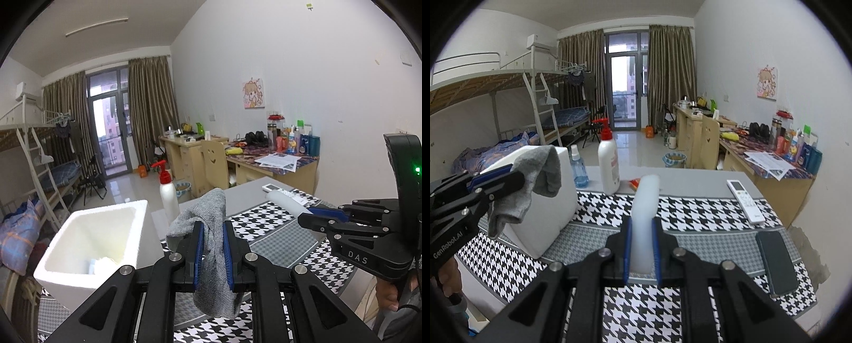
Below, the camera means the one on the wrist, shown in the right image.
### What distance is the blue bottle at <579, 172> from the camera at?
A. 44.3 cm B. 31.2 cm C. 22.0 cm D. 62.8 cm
A.

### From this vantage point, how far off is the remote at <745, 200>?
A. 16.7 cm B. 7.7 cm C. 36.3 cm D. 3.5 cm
C.

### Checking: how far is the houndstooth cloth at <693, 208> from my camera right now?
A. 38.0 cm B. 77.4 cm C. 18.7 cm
A.

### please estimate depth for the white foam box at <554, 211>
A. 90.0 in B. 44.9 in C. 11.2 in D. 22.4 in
C.

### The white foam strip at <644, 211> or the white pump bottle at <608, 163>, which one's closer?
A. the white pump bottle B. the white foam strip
B.

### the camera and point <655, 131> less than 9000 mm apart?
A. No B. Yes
B.

